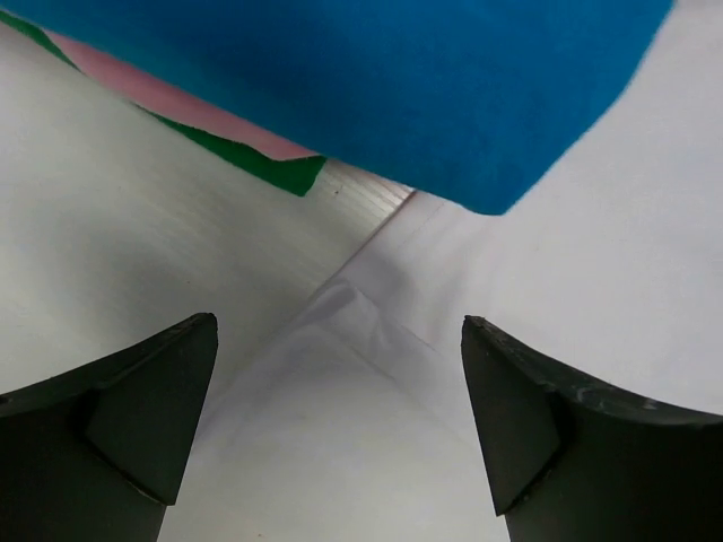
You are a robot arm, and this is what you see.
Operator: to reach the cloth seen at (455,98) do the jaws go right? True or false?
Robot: true
